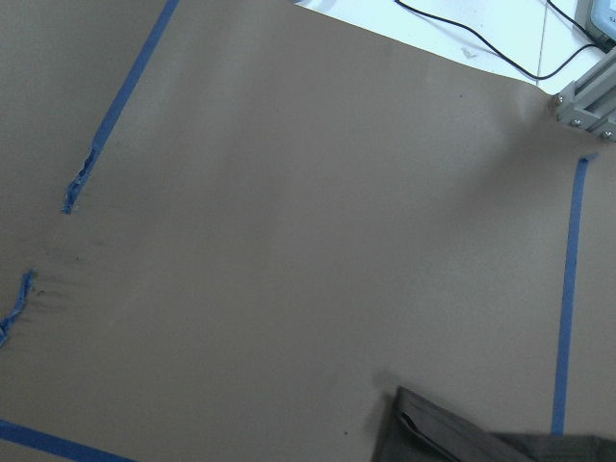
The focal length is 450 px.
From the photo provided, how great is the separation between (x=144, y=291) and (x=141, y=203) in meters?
0.068

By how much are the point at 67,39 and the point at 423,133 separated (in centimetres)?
31.3

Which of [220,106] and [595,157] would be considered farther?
[595,157]

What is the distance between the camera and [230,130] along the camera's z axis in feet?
1.216

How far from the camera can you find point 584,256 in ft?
1.264

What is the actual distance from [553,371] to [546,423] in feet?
0.131

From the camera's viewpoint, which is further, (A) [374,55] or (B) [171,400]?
(A) [374,55]

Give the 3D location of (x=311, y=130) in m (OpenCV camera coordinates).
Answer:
(0.002, -0.088, 0.383)

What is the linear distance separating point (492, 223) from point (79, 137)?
1.126 feet

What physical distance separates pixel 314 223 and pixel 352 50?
176mm

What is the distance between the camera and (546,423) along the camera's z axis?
33.5cm

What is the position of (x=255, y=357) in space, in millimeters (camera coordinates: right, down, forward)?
(-38, 88, 318)

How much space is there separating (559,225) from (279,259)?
0.813ft

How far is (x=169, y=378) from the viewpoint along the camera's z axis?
1.001 feet

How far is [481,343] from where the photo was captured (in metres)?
0.347

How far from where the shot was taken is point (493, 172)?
0.398 meters

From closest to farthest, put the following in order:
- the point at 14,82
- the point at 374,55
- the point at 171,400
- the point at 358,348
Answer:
the point at 171,400
the point at 358,348
the point at 14,82
the point at 374,55

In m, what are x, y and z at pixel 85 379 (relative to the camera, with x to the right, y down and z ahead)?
(-0.148, 0.097, 0.297)

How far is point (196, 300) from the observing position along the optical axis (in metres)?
0.324

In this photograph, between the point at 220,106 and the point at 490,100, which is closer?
the point at 220,106

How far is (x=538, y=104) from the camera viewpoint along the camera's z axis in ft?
1.401

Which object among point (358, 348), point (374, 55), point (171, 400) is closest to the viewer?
point (171, 400)

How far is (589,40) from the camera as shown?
0.614m
